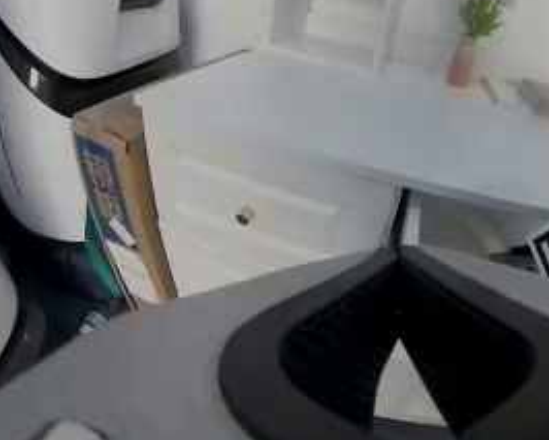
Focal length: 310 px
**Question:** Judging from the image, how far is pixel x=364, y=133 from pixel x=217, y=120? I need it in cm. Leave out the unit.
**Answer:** 20.7

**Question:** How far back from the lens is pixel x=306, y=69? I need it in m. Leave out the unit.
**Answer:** 0.617

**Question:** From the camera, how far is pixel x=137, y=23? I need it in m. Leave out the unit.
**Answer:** 0.753

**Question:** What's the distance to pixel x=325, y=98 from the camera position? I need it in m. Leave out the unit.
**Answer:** 0.514

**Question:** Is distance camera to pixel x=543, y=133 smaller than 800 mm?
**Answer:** Yes

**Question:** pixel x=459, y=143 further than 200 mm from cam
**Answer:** Yes

